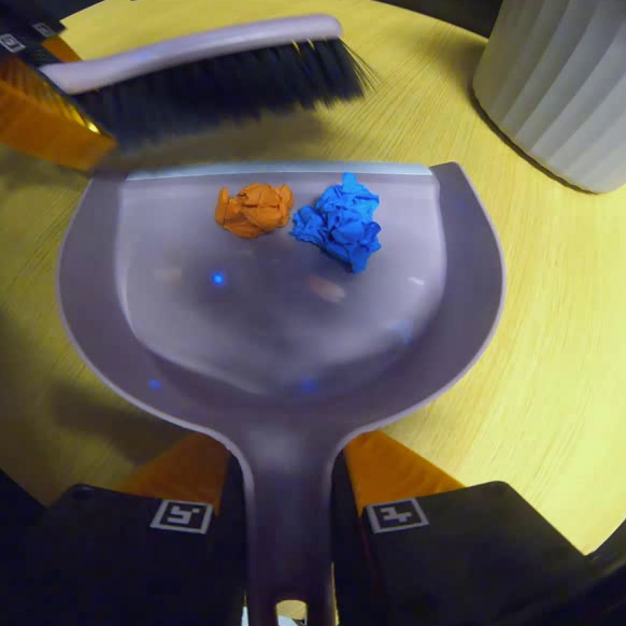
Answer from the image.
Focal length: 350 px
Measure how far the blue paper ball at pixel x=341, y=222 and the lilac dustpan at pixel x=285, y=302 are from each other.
51 mm.
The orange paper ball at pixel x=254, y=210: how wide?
38 mm.
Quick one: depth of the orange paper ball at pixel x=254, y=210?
164 mm.
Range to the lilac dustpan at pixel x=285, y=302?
165 mm.
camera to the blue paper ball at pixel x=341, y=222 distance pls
165 mm.
